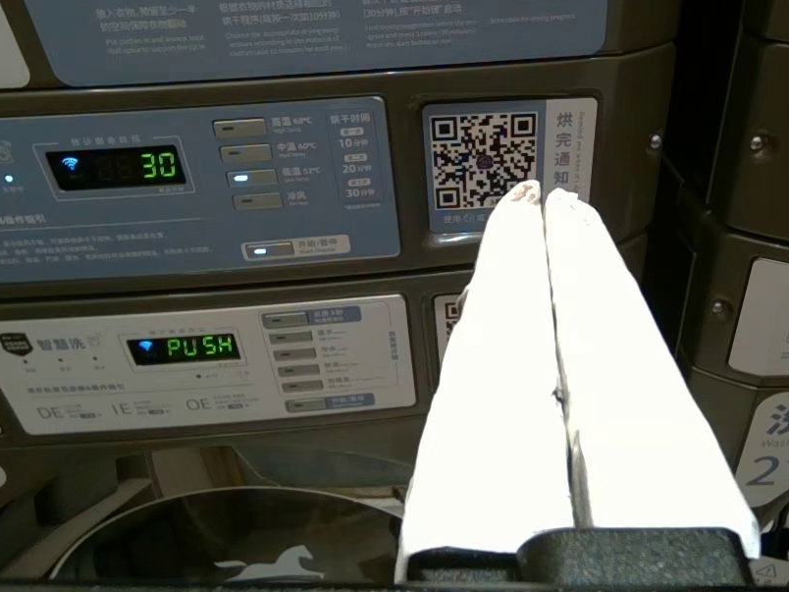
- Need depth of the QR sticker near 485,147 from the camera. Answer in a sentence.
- The QR sticker near 485,147 sits about 37.9 cm away.
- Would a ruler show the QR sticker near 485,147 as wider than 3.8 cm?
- Yes
